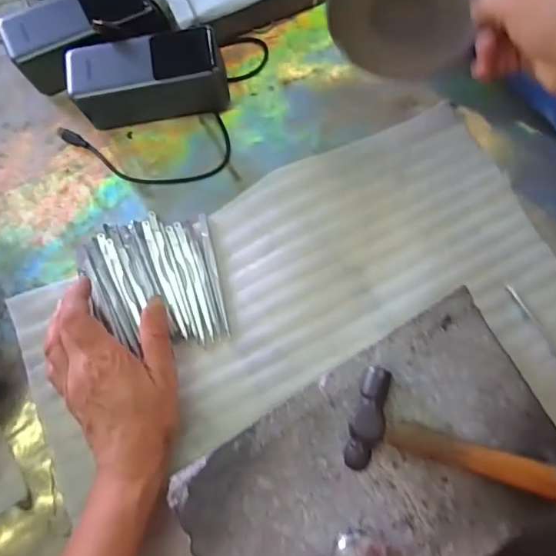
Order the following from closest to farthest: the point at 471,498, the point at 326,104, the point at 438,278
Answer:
1. the point at 471,498
2. the point at 438,278
3. the point at 326,104

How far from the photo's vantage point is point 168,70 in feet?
1.34

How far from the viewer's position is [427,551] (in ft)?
1.01

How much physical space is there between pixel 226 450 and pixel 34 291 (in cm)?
21.9

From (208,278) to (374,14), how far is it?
24.9 cm

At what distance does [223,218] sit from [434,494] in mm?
268

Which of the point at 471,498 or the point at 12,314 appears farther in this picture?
the point at 12,314

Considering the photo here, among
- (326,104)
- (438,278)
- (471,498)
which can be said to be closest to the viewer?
(471,498)

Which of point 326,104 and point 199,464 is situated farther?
point 326,104

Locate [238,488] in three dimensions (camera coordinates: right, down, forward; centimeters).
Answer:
(-2.4, 13.7, 32.4)

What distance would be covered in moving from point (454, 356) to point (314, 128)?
0.804ft

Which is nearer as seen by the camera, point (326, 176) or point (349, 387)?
point (349, 387)

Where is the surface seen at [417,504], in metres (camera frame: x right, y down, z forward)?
(0.093, 0.148, 0.314)

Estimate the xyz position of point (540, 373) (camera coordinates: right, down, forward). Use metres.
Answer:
(0.218, 0.079, 0.383)

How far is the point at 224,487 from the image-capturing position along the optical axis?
1.066 ft

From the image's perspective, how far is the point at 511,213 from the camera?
0.41 metres

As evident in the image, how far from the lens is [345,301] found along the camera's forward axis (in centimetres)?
40.3

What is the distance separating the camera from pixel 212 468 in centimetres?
32.9

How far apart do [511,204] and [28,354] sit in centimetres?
42.8

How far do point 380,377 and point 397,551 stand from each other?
110mm

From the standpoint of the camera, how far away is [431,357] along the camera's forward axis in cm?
33.2

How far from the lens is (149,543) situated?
38.2 cm

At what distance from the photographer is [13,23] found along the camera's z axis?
43.0cm
